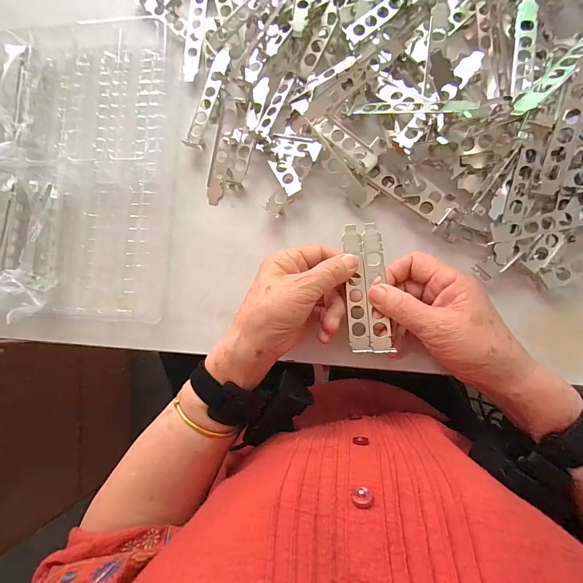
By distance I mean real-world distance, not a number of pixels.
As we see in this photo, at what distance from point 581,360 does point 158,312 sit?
429 millimetres

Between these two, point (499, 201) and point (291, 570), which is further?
point (499, 201)

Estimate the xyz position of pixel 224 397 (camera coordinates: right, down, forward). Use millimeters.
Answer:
(-57, 91, 288)

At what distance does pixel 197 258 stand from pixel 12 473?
28.34 inches

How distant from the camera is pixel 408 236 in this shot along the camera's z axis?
0.35 meters

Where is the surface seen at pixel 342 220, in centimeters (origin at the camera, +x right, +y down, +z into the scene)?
(5.5, -7.7, 36.2)

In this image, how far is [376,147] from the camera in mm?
345

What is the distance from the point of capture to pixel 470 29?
0.35m

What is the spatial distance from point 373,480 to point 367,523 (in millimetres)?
28

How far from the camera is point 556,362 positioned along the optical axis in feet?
1.04

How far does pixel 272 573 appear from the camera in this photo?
17.3 centimetres

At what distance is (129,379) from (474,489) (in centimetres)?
103.6

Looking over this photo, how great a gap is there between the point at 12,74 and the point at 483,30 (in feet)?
1.70

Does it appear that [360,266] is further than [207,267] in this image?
No

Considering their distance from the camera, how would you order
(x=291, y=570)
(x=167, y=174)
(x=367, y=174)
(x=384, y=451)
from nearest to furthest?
(x=291, y=570) → (x=384, y=451) → (x=367, y=174) → (x=167, y=174)

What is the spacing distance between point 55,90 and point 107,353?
0.74 metres

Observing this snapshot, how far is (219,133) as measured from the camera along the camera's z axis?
0.38 metres

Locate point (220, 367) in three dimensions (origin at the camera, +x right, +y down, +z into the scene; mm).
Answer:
(-60, 64, 283)

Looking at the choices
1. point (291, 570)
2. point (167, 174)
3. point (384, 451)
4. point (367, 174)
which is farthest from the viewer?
point (167, 174)

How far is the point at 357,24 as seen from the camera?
339mm

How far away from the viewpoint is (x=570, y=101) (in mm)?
286

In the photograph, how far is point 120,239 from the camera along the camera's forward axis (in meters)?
0.38

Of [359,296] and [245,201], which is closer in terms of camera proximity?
[359,296]
